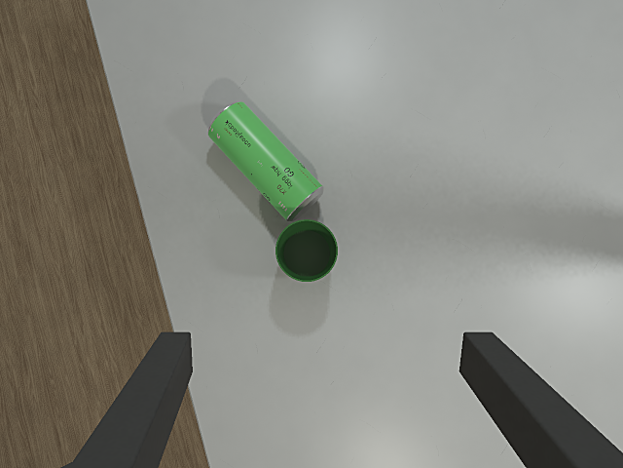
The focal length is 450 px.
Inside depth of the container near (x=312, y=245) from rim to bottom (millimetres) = 65
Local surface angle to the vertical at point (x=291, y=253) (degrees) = 90
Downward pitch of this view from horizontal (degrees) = 85
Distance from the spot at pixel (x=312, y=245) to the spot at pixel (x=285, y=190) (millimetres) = 77
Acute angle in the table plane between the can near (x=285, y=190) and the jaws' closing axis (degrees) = 47
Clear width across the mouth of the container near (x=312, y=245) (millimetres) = 57
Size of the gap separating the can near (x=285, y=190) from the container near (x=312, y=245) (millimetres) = 8
